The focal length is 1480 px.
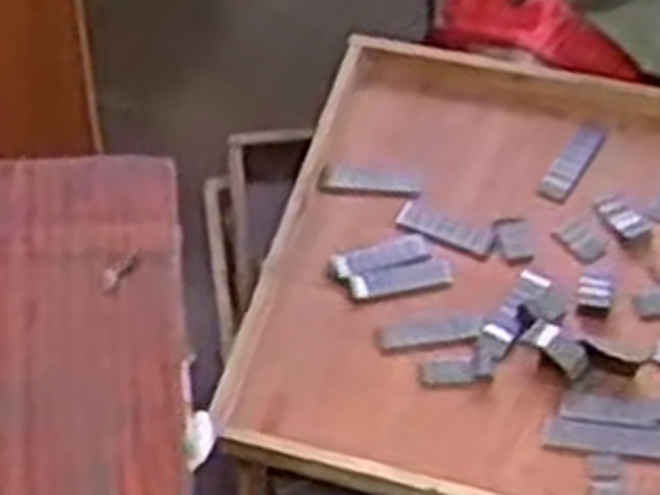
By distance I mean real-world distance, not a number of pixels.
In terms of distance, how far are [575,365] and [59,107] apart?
1.388 ft

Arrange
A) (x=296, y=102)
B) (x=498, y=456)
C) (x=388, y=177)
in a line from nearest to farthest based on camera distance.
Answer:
(x=498, y=456)
(x=388, y=177)
(x=296, y=102)

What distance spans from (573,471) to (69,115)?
44.2 centimetres

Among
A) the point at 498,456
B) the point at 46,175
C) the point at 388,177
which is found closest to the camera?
the point at 46,175

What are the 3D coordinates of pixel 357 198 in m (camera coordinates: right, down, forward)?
(0.022, -0.040, 1.238)

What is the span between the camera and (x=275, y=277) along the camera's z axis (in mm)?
1178

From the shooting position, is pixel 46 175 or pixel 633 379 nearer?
pixel 46 175

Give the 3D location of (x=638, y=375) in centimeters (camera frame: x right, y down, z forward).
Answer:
(22.5, 9.5, 111.6)

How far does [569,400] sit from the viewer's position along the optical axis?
3.634 feet

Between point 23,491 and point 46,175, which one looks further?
point 46,175

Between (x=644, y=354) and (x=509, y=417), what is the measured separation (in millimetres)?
114

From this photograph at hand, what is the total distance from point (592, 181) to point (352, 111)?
21.3cm

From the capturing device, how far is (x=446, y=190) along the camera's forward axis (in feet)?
3.979

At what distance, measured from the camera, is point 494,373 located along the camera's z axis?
113.2 centimetres

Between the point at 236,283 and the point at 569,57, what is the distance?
0.350 metres

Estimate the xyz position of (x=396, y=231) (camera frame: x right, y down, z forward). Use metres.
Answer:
(0.053, -0.012, 1.213)

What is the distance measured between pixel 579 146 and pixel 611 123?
0.034m

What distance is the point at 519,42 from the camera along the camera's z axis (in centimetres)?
131.7

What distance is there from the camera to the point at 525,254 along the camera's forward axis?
1201 millimetres

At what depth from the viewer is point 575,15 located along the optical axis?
1311 mm

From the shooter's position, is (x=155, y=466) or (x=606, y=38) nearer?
(x=155, y=466)

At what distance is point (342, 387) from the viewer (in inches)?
44.00

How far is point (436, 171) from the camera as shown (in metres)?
1.224
